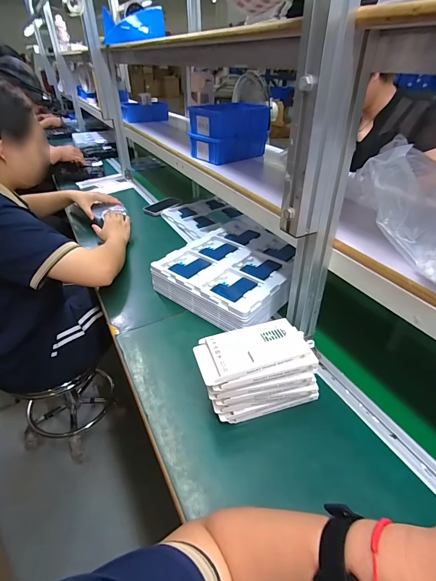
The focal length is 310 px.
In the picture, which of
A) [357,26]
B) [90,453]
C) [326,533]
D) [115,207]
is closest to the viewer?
[326,533]

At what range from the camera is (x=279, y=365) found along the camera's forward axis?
42.9 centimetres

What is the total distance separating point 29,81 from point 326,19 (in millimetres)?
1435

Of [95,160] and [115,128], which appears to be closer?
[115,128]

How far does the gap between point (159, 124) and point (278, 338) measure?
1202 mm

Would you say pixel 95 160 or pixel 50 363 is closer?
pixel 50 363

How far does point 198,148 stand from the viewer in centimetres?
83.2

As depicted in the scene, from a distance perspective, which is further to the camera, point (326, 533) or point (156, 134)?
point (156, 134)

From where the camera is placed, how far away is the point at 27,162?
737 millimetres

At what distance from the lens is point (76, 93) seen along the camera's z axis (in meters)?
2.086

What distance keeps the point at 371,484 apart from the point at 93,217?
3.181 feet

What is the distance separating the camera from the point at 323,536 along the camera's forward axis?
0.787ft

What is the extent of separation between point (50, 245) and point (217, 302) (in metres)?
0.397

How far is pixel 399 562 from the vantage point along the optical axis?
0.645 feet

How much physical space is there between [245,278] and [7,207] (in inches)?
20.45

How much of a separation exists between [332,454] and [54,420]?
45.15 inches

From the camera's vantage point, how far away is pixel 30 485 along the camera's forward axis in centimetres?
111.9

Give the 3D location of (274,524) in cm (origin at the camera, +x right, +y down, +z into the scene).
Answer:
(4.9, 20.2, 26.9)

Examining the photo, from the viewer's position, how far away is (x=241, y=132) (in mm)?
798

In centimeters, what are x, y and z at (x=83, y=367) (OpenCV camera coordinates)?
(-41.3, 23.6, 96.1)

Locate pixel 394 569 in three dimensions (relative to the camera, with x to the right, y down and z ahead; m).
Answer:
(0.110, 0.175, 0.196)

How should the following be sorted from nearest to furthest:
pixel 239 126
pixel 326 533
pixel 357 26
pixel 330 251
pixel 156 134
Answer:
pixel 326 533 → pixel 357 26 → pixel 330 251 → pixel 239 126 → pixel 156 134

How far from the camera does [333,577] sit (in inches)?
8.59
